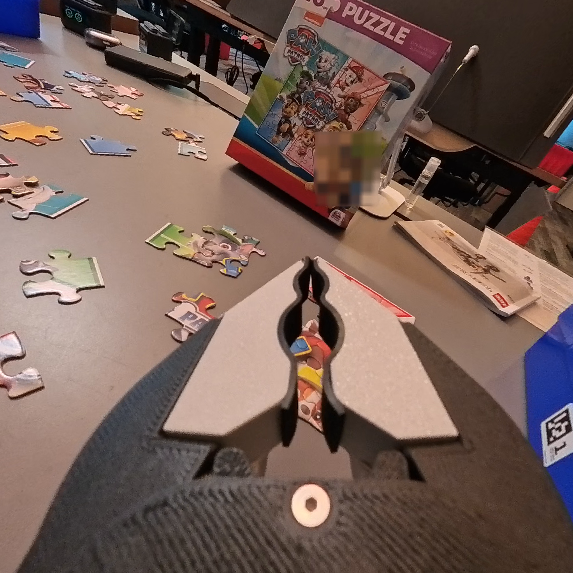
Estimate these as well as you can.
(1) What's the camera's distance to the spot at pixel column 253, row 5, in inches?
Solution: Roughly 17.3 in
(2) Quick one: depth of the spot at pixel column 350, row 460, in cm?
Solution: Roughly 17.5 cm
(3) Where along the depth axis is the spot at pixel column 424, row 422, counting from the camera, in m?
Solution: Roughly 0.064 m
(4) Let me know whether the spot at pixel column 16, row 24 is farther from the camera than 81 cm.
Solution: No
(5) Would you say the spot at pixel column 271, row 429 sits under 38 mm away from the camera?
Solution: No
